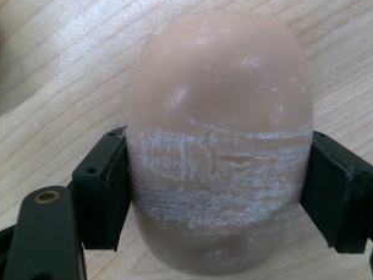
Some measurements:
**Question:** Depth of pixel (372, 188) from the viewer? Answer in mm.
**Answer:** The camera is 66 millimetres from pixel (372, 188).

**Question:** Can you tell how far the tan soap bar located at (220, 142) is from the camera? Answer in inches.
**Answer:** That's 2.8 inches.

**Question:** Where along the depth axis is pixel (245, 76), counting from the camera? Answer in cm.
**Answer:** That's 6.7 centimetres.

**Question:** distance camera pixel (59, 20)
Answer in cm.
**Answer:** Depth: 8.9 centimetres.

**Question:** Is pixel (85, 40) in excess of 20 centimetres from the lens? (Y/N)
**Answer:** N

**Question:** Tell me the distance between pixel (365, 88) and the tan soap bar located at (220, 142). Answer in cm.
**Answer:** That's roughly 6.3 centimetres.

